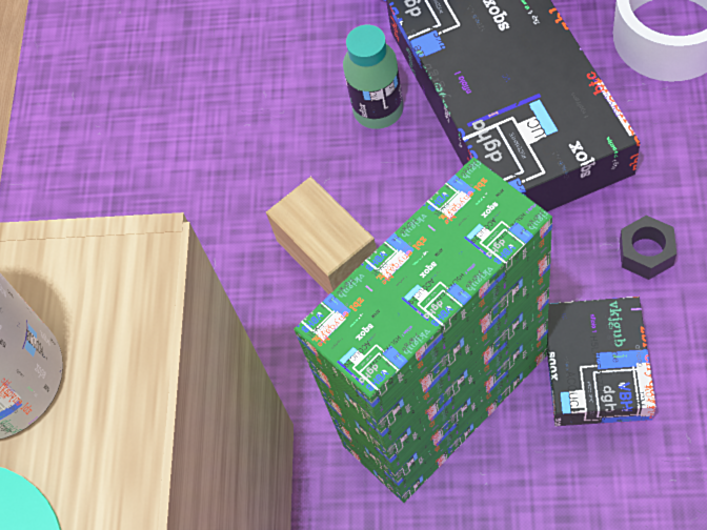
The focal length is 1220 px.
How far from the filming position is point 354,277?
70.3 centimetres

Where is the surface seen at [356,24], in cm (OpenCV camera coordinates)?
(0.2, -20.7, 105.4)

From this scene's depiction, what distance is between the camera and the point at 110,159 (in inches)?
40.31

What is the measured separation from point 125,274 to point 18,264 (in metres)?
0.058

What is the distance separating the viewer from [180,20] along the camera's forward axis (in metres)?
1.080

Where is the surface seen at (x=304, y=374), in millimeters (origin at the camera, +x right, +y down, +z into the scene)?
(-37, 82, 916)

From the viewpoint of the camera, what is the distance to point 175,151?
1019mm

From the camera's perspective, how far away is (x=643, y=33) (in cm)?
95.6

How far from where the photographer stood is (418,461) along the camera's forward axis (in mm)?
820

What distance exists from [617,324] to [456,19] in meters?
0.284

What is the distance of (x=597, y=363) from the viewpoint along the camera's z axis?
862 millimetres

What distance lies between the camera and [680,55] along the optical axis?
958 millimetres

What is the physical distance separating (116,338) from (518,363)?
34.7cm

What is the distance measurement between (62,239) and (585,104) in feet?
1.515

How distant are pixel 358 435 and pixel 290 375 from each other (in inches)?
5.20

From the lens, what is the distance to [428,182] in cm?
97.6

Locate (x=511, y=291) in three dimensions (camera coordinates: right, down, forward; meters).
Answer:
(0.096, 0.016, 0.738)

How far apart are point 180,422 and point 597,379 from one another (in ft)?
1.226
